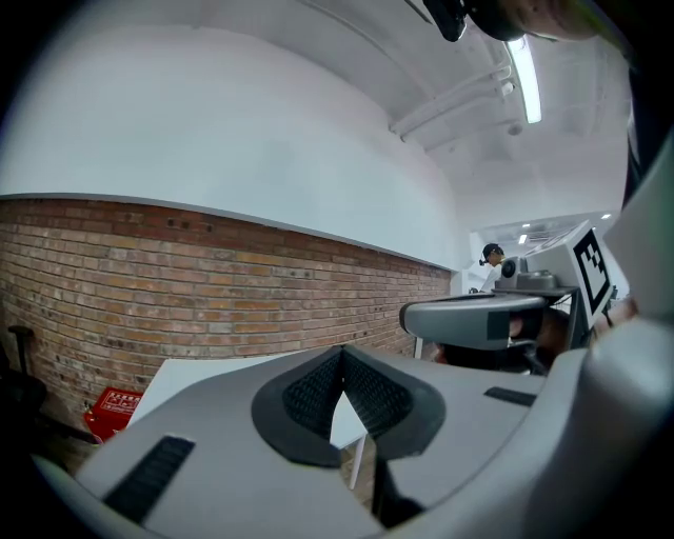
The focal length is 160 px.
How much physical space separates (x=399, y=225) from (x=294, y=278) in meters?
0.919

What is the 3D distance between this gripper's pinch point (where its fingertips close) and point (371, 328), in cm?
118.1

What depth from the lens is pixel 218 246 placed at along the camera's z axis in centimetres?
64.6

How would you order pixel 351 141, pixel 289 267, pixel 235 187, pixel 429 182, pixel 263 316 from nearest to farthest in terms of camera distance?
1. pixel 235 187
2. pixel 263 316
3. pixel 289 267
4. pixel 351 141
5. pixel 429 182

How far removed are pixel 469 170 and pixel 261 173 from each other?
300.3 centimetres

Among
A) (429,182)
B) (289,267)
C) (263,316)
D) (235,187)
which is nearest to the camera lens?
(235,187)

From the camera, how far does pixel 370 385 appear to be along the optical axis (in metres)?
0.076

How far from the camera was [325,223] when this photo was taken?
32.71 inches

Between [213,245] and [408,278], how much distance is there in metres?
1.570

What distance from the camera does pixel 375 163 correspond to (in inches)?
43.86

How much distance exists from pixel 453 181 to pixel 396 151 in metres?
1.772

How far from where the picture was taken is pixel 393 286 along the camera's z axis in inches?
54.01

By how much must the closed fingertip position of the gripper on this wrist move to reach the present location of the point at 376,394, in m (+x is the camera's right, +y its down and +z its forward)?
(0.012, 0.014, -0.039)

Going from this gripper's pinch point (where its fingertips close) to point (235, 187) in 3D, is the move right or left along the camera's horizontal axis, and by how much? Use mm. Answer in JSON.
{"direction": "left", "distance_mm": 455}

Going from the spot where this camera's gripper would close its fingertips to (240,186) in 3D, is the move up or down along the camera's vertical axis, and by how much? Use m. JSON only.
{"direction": "up", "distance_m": 0.410}

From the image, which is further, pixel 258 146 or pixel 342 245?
pixel 342 245

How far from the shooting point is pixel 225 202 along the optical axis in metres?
0.551

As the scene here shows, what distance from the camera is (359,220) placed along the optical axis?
0.973 meters

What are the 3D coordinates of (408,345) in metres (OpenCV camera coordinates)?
(0.714, 0.808, 1.498)

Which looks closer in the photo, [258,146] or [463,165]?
[258,146]

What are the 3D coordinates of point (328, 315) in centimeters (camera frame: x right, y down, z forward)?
(-7.3, 29.3, 97.5)

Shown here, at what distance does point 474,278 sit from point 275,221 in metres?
4.060

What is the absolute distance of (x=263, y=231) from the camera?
0.777 meters

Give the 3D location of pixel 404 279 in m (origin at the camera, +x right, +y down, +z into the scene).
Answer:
(0.635, 0.106, 1.488)

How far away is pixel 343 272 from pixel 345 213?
1.259ft

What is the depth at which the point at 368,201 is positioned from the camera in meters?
1.030

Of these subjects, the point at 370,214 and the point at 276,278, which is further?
the point at 370,214
